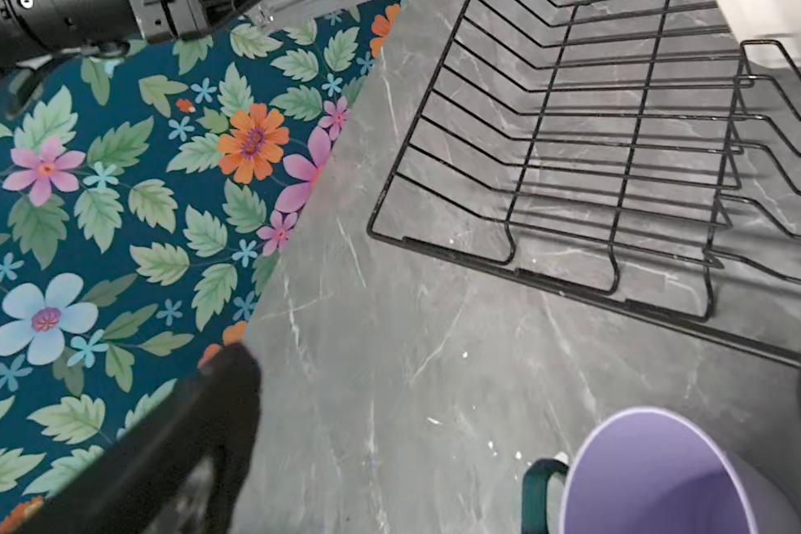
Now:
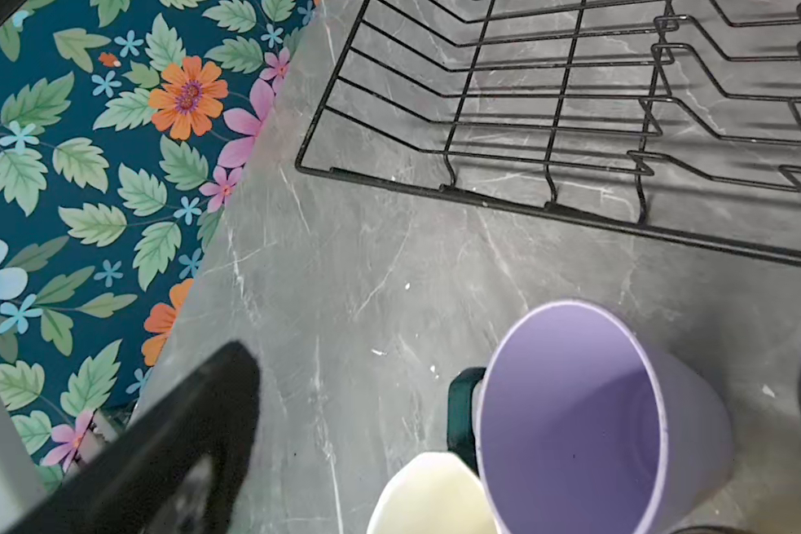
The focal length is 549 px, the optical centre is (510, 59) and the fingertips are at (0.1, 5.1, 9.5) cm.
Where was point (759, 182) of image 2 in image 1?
out of view
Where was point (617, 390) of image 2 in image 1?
[687, 491]
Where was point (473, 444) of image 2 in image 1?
out of view
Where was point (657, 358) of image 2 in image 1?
[740, 470]
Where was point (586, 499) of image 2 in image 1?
out of view
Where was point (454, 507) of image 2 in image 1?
out of view
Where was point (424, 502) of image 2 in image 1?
out of view
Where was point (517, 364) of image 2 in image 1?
[601, 468]
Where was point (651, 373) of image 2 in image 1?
[738, 486]
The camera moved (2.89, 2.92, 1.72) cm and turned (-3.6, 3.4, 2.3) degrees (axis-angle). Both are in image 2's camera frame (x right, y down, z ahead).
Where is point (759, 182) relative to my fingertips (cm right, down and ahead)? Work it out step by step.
Match in image 1: out of view, so can't triangulate
Estimated depth ~ 31.7 cm
Right of the camera ~ 14.3 cm
Down from the camera ~ 6.6 cm
Offset = (right, down, depth) - fingertips = (14.3, 6.6, 31.7) - (0.1, 5.1, 9.5) = (14.2, 1.5, 22.2) cm
Would the fingertips close on that exact spot? no
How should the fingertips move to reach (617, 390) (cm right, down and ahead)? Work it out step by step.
Match in image 1: (687, 491)
Lens distortion: small
Without the rotation = (687, 491) rotated by (3.6, -3.4, -2.3) degrees = (660, 425)
Parallax in x = 660 - 617 = 43 px
Pixels from centre = 660 - 510 = 150 px
Depth = (focal length * move right - pixels from centre * move ahead) / parallax = (549 * 2.89 - 150 * 1.72) / 43 = (1586.61 - 258) / 43 = 1328.61 / 43 = 30.9 cm
Right of the camera ~ 6.0 cm
Down from the camera ~ 17.5 cm
Offset = (right, down, depth) - fingertips = (6.0, 17.5, 30.9) - (0.1, 5.1, 9.5) = (5.9, 12.4, 21.4) cm
Would the fingertips close on that exact spot? no
